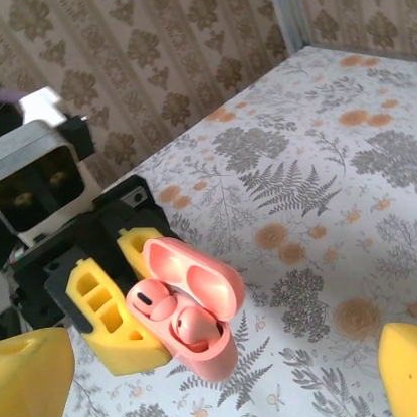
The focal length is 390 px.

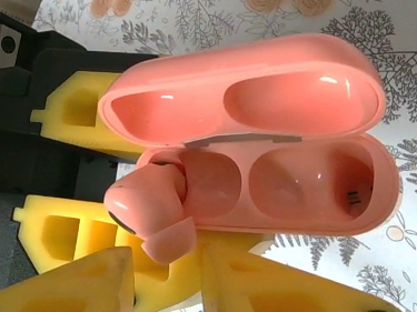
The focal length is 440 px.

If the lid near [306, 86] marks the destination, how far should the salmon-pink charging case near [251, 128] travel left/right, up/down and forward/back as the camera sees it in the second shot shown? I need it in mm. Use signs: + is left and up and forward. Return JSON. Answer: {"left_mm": -9, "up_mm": 8, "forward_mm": -8}
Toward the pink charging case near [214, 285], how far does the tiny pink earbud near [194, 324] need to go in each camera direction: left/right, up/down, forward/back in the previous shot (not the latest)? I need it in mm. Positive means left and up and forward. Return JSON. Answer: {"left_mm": -8, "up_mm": 14, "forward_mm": 7}
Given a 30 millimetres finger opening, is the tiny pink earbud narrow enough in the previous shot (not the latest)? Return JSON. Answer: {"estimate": true}
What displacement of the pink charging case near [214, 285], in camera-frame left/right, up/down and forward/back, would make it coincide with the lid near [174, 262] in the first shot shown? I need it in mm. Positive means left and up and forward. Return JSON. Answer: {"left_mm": 18, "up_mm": 7, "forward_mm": 15}
